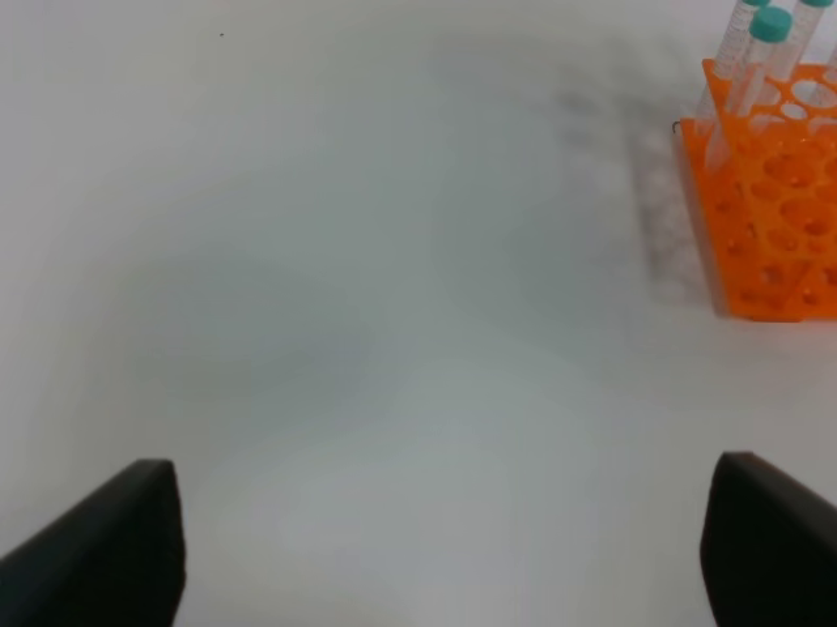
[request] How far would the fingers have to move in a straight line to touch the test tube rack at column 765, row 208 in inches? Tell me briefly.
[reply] Approximately 15.9 inches.
